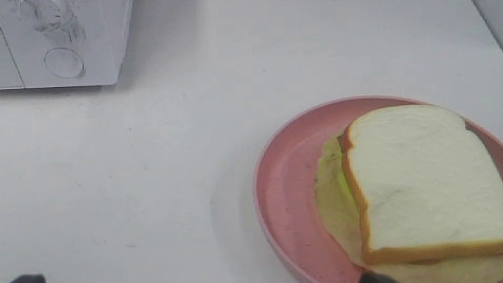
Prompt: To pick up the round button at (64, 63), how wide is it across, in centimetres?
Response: 3.6

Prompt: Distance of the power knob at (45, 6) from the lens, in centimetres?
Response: 43.5

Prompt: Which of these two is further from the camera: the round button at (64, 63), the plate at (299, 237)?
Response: round button

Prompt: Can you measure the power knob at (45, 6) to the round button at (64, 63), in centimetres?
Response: 7.2

